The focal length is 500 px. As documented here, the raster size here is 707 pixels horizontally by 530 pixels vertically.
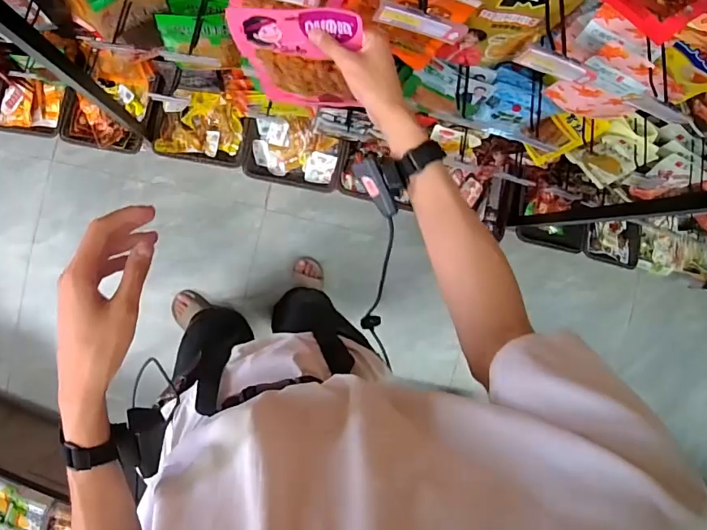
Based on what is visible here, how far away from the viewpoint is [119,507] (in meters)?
0.388

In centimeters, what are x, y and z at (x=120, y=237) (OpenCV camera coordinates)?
(-20.5, -2.2, 40.7)

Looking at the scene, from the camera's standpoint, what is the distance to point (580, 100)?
72.7cm

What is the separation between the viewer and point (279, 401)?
17.82 inches

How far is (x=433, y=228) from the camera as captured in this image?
527mm

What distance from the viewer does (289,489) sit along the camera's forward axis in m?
0.319

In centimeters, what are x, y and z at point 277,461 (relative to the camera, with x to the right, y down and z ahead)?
(-5.0, 14.9, 35.4)

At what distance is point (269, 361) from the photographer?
0.560 metres

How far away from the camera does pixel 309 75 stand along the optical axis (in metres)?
0.645

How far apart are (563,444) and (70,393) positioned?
0.366m

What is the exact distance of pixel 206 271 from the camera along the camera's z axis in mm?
1624

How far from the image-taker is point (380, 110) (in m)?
0.532

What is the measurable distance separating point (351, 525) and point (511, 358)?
0.213m

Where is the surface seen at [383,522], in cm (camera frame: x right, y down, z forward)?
(2.6, 15.3, 27.1)

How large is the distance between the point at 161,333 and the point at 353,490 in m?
1.485

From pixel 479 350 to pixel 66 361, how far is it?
15.23 inches

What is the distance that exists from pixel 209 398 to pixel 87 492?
0.606ft
